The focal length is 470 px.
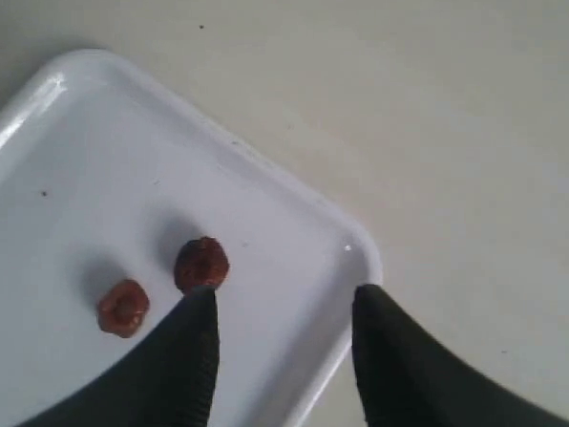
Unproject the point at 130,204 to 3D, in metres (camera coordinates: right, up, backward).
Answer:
(-0.075, 0.004, -0.229)

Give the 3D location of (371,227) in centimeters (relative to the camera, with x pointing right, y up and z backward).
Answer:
(4.3, -0.7, -23.1)

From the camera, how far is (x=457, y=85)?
24.8 centimetres

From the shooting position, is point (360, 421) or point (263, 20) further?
point (263, 20)

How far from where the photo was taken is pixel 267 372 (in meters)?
0.217

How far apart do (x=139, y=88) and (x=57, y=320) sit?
0.385ft

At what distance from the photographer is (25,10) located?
0.248 metres

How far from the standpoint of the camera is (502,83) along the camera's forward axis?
25.0 cm

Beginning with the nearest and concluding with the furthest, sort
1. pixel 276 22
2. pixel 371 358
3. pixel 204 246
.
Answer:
pixel 371 358, pixel 204 246, pixel 276 22

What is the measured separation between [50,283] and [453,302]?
0.619 feet

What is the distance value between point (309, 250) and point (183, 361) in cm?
14.4

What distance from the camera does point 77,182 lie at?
0.756 feet

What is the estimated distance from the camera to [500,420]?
0.065 metres

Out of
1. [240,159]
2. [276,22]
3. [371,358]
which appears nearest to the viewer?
[371,358]

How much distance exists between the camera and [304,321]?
22.1 cm

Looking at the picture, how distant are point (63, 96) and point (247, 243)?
0.120 m

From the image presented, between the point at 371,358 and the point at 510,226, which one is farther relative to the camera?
the point at 510,226

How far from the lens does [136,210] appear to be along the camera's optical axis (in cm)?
22.8

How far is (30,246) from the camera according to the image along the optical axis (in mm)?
224

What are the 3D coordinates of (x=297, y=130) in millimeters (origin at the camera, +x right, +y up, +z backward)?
(7, 43, -240)

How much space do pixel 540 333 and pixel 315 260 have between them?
0.358 feet

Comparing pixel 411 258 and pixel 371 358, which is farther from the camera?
pixel 411 258

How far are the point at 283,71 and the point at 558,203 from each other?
0.155m
